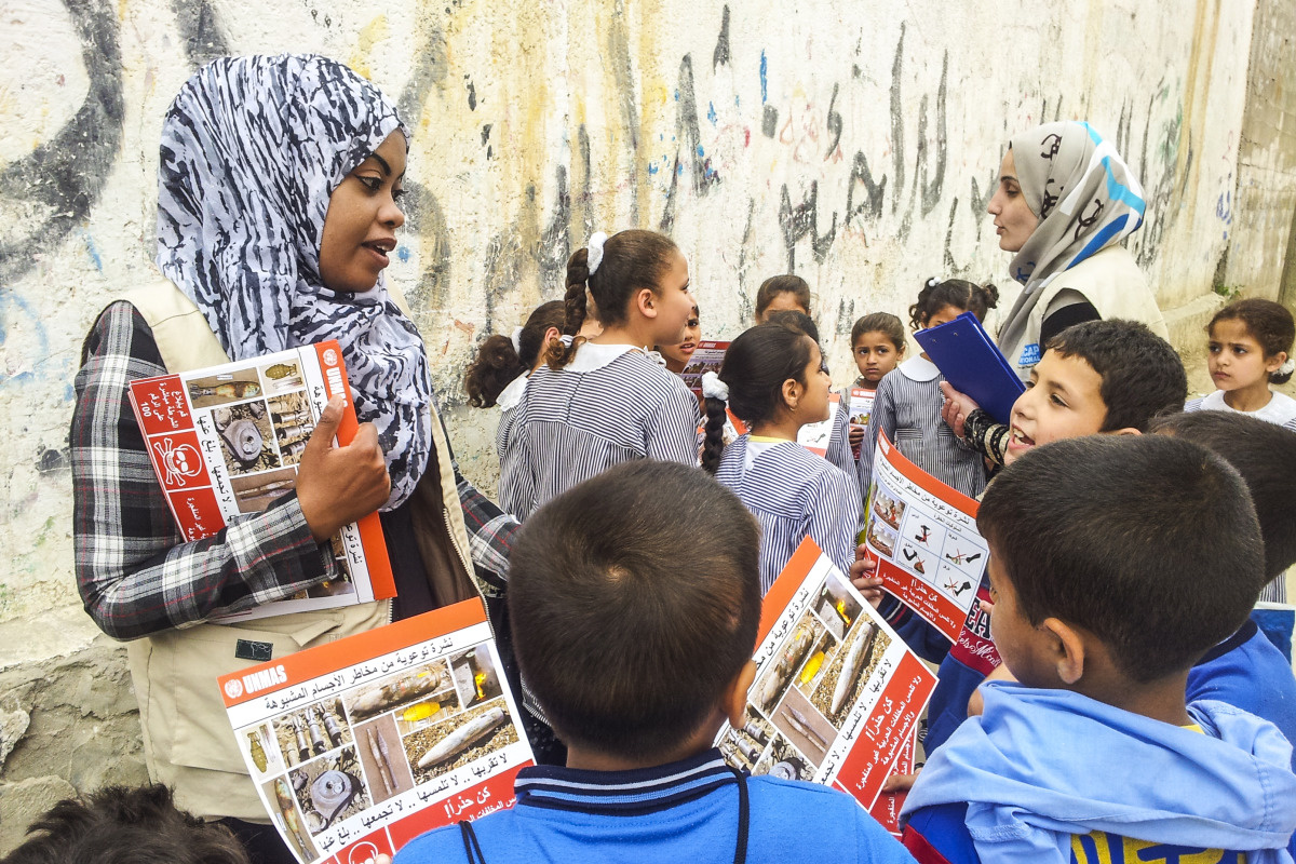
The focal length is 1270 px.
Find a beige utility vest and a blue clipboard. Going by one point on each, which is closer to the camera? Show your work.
Beige utility vest: at (210, 650), depth ≈ 130.6 cm
Blue clipboard: at (973, 364), depth ≈ 197.0 cm
Depths: 130.6 < 197.0
Closer to the camera: beige utility vest
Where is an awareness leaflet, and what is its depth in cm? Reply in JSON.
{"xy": [257, 457], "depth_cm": 129.0}
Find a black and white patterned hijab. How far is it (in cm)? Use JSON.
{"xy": [278, 226], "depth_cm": 138.0}
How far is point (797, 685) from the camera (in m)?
1.318
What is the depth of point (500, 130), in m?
2.804
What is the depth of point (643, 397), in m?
2.062
